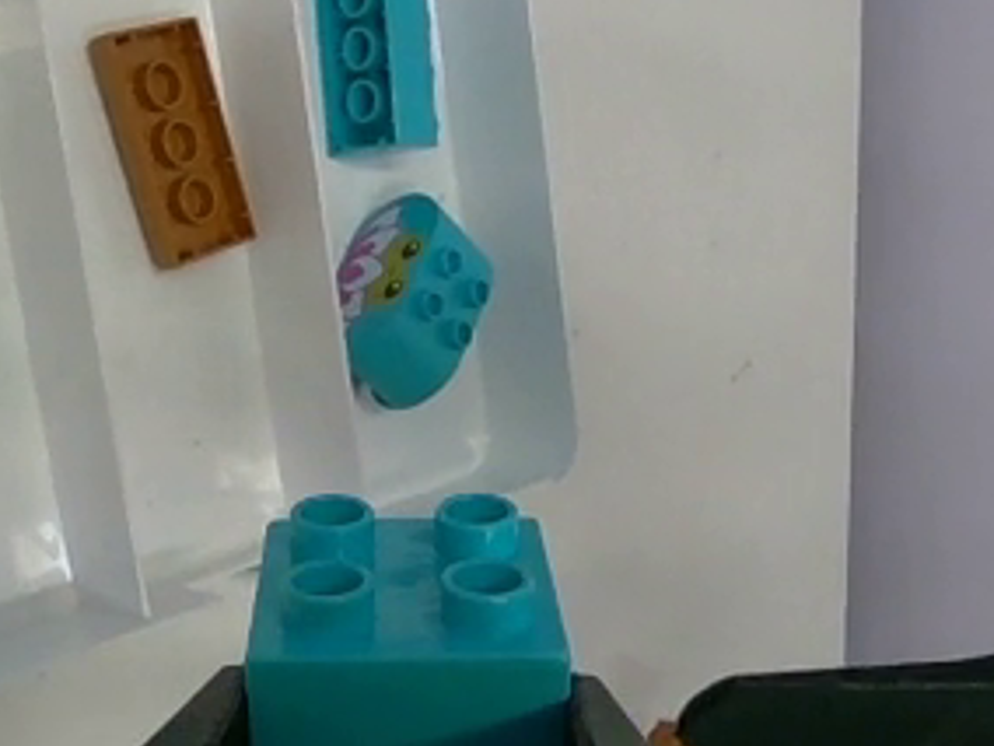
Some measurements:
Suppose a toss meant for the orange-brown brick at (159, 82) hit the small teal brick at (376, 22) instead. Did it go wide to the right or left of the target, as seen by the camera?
right
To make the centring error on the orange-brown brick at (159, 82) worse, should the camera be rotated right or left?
right
